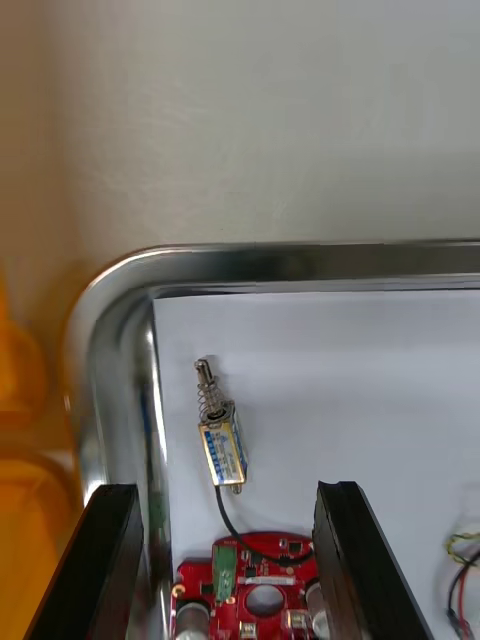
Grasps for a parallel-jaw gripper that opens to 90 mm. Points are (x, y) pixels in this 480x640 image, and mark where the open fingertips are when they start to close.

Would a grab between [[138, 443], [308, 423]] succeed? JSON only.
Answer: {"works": false, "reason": "blocked"}

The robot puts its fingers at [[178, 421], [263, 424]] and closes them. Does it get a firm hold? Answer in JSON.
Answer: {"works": true}

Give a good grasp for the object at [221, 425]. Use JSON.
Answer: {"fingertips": [[175, 429], [263, 415]]}

